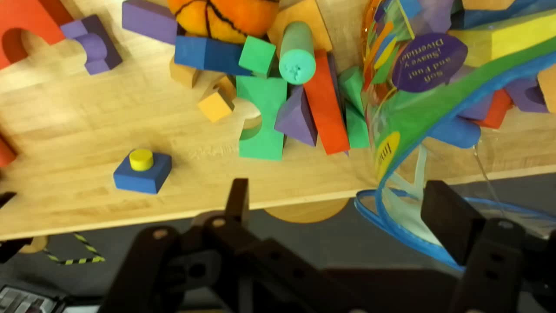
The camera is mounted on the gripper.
Operator: Is pixel [427, 274] less than 5 centimetres away from where the picture was taken?
Robot: No
Operator: Range to the yellow peg at [141, 159]? A rough figure will do.
Robot: About 56 centimetres.
Operator: pixel [353, 73] further from lens than pixel [32, 232]
Robot: No
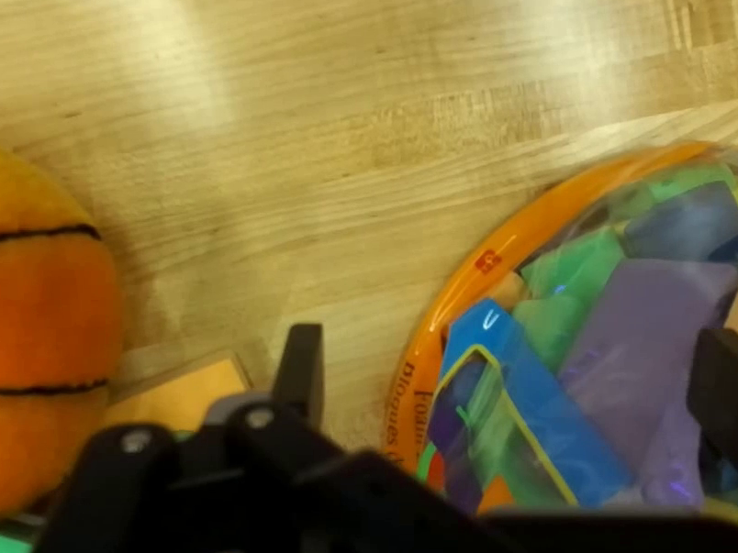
Operator: Is pixel [279, 110] less than 60 centimetres away from where the picture was taken?
Robot: Yes
Operator: Range to pixel [330, 190]? A rough figure will do.
Robot: About 29 centimetres.
Operator: pixel [533, 60] further from lens than pixel [106, 282]
Robot: Yes
